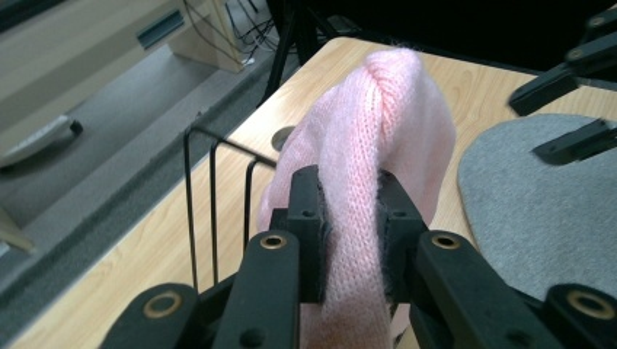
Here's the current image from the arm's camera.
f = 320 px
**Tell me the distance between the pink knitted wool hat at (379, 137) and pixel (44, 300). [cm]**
That's roughly 133.9 cm.

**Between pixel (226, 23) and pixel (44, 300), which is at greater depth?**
The farther one is pixel (226, 23).

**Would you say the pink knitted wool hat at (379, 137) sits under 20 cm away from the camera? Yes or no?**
yes

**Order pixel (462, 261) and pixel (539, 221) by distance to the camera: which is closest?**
Pixel (462, 261) is closer to the camera.

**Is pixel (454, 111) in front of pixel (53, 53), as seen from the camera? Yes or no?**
yes

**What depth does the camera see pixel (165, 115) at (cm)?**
Around 150.2 cm.

